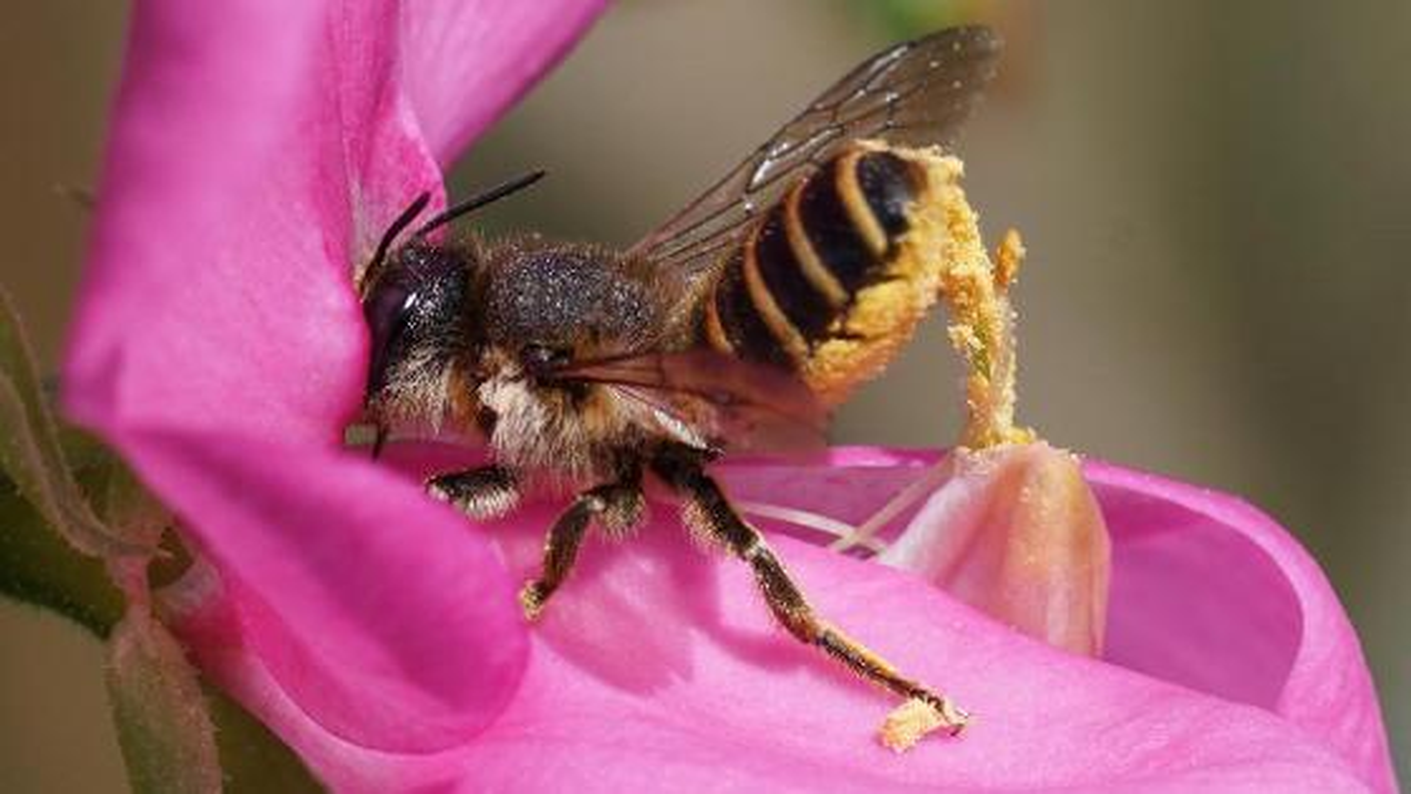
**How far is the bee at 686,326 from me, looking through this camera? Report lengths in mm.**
About 92 millimeters.

